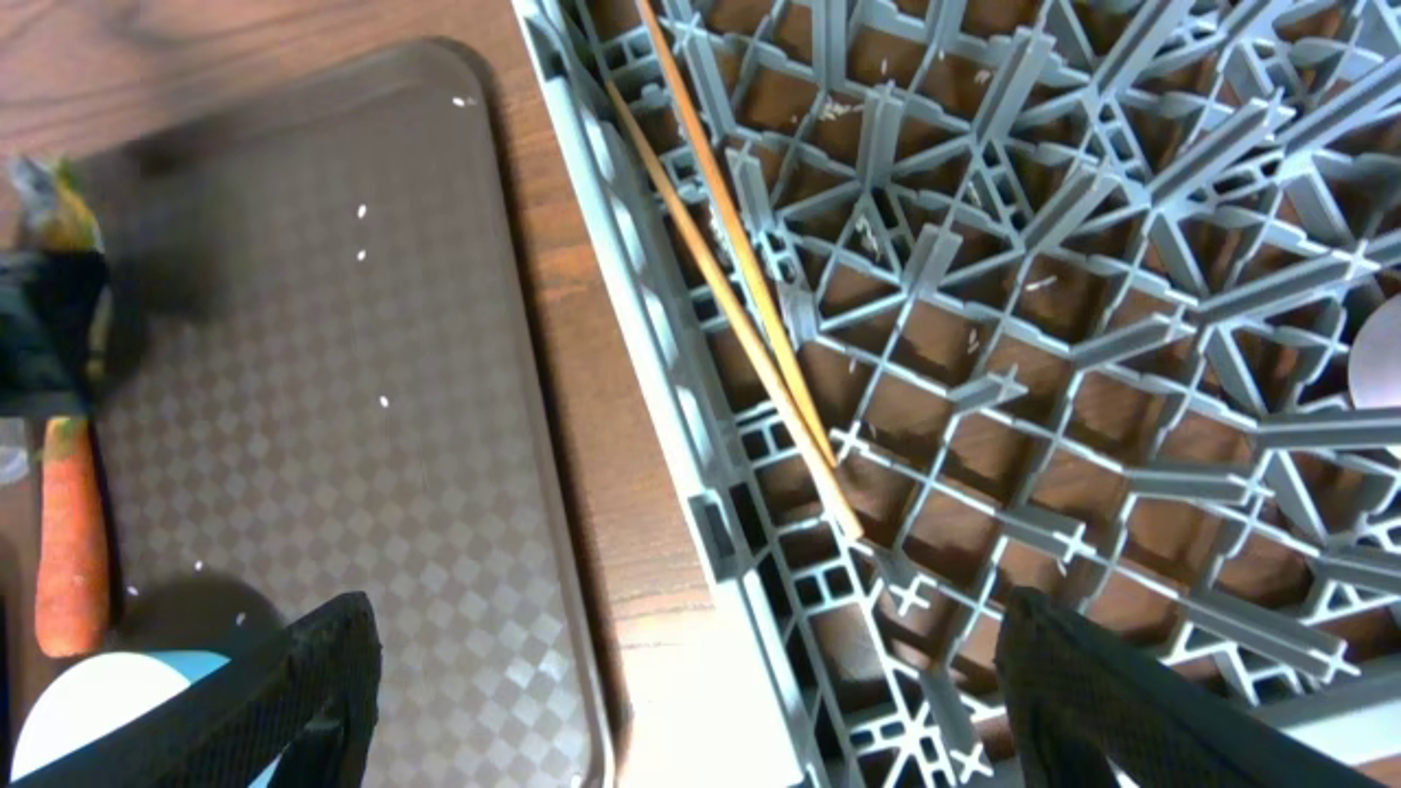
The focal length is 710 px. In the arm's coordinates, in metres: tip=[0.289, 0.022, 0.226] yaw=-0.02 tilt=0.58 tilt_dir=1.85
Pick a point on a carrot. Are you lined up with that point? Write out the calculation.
Carrot: pixel (71, 600)
Spot straight below the gripper: (792, 533)
Error right in the picture ≈ -0.366 m
Error up in the picture ≈ -0.040 m
Picture right, in the arm's axes = (cos(yaw), sin(yaw)) = (cos(-0.02), sin(-0.02)) = (1.000, -0.020)
Picture up, in the arm's axes = (-sin(yaw), cos(yaw)) = (0.020, 1.000)
Move = error right × picture right + error up × picture up = -0.366 × (1.000, -0.020) + (-0.040) × (0.020, 1.000) = (-0.367, -0.033) m
Target = tip + move = (0.289, 0.022) + (-0.367, -0.033) = (-0.078, -0.011) m
Distance to move = √((-0.367)² + (-0.033)²) = 0.368 m
Lined up (within 0.02 m)? 0.368 ≥ 0.02, so no
